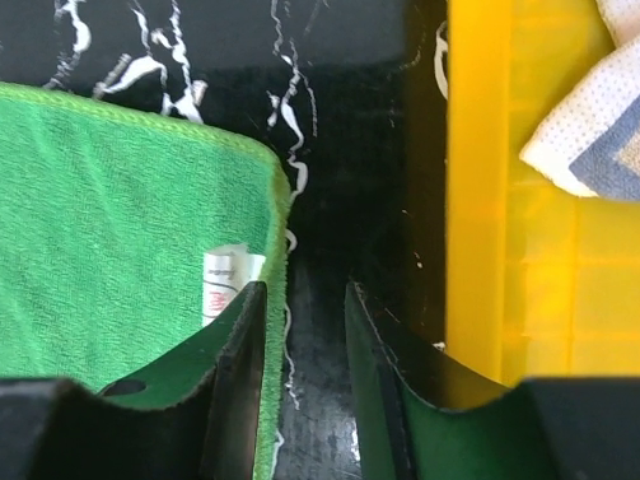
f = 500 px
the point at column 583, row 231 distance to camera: 16.4 centimetres.
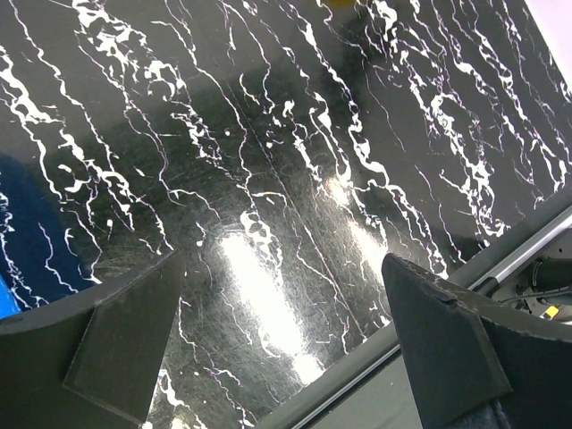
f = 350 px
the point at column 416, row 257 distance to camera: 44.5 centimetres.
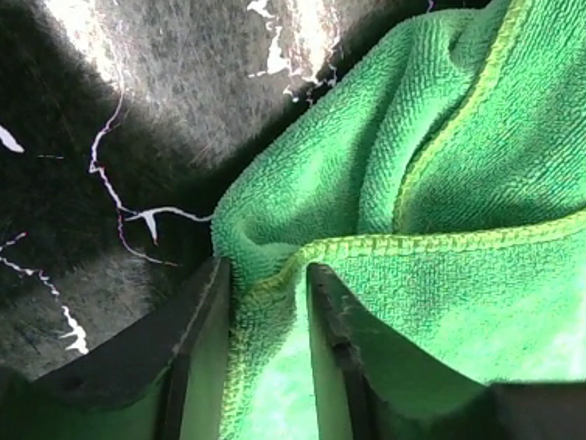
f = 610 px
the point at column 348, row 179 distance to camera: 16.6 centimetres.
